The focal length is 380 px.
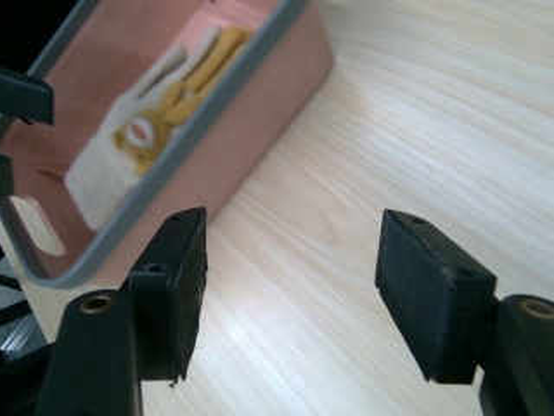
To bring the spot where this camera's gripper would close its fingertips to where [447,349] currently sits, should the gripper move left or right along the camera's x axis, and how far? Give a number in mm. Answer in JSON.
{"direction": "right", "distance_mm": 30}

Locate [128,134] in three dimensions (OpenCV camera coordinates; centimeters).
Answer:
(-11.0, -5.5, 27.3)

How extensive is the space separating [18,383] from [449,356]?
3.04 inches

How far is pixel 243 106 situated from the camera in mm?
235

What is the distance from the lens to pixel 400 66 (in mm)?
269

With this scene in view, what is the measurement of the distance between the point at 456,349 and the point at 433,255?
0.02 m

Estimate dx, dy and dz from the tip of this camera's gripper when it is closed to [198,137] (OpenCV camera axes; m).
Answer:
(-0.049, -0.048, 0.107)

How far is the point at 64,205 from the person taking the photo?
0.33 metres

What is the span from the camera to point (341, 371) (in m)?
0.23

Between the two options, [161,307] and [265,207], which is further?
[265,207]

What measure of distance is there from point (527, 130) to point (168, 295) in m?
0.23

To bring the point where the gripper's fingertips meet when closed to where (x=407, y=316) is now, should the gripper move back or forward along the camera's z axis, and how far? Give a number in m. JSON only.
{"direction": "back", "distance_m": 0.025}

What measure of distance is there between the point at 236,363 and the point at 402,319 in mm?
192

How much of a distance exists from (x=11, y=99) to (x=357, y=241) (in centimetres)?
21.5

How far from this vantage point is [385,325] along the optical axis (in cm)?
22.5

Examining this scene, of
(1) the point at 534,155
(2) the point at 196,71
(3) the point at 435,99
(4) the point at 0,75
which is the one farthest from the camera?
(2) the point at 196,71

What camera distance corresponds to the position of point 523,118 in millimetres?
227

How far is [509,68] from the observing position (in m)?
0.24

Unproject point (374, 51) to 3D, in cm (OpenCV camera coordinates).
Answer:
(7.2, -11.6, 28.1)

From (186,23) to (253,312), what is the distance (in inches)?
11.41

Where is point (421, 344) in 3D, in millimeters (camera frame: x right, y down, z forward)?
(30, 29, 81)

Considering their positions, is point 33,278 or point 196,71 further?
point 196,71

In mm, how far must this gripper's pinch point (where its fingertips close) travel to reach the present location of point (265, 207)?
169

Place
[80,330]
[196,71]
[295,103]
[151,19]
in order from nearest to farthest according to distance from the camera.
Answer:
[80,330], [295,103], [196,71], [151,19]

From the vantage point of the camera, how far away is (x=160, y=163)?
0.694ft

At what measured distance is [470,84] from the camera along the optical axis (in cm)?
24.6
